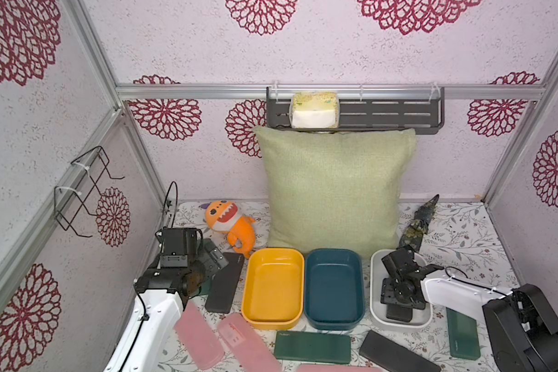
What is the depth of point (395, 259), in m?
0.784
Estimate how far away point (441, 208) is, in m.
1.224
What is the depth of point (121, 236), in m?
1.013
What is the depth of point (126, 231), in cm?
104.3
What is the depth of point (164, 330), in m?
0.520
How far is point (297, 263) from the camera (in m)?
1.002
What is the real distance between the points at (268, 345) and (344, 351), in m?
0.199
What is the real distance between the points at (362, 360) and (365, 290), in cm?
18.0
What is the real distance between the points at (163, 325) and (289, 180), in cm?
52.8
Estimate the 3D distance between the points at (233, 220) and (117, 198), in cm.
33.6
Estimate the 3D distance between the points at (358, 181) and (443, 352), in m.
0.499
